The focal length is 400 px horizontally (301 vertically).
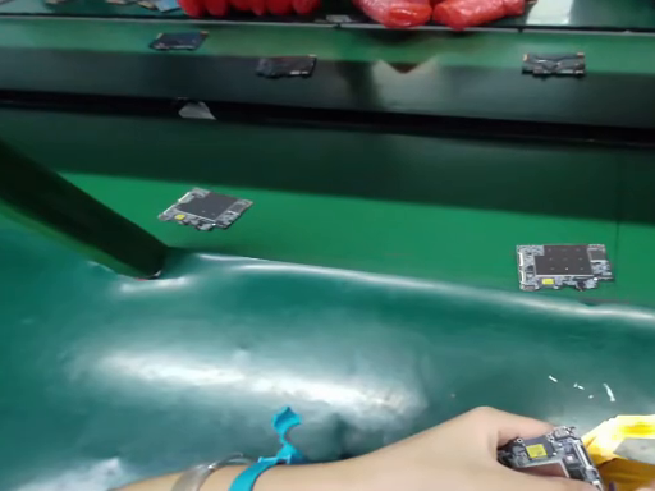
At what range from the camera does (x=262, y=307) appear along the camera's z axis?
431 millimetres

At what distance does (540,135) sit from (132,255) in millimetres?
505

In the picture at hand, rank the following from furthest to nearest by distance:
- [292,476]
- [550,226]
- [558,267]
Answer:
[550,226] → [558,267] → [292,476]

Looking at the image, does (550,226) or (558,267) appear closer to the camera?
(558,267)

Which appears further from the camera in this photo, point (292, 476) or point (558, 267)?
point (558, 267)

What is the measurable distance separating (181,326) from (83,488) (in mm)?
190

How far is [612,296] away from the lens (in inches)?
12.36

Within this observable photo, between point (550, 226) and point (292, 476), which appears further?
point (550, 226)

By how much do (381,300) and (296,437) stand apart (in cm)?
17.2

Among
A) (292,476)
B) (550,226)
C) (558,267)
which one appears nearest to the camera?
(292,476)

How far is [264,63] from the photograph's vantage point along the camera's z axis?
2.552 feet

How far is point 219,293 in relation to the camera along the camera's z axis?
18.02 inches

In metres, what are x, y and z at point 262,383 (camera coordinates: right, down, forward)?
(-0.057, 0.167, 0.377)

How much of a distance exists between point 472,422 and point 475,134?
48.4 cm

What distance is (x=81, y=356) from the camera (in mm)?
473

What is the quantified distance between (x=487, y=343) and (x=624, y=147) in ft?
1.279

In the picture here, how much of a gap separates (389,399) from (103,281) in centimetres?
36.4

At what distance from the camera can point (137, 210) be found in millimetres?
599

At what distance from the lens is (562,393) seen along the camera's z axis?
0.901 ft

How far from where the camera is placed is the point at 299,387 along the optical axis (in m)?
0.362

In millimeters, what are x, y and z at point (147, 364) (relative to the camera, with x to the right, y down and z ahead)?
(-166, 156, 437)

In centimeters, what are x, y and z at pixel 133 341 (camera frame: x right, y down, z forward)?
(-18.4, 13.2, 46.0)

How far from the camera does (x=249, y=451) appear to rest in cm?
34.6
